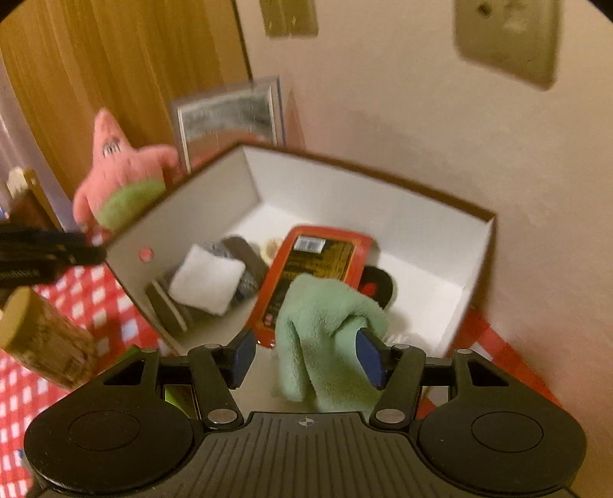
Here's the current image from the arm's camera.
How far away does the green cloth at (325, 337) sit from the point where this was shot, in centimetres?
About 21 centimetres.
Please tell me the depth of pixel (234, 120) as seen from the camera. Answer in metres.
Roughly 0.45 metres from the viewpoint.
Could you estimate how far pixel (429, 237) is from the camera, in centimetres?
It's roughly 28 centimetres from the lens.
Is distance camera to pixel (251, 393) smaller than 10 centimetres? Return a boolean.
False
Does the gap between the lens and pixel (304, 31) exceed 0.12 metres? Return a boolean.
True
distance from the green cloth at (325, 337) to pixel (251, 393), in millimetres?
Approximately 112 millimetres.
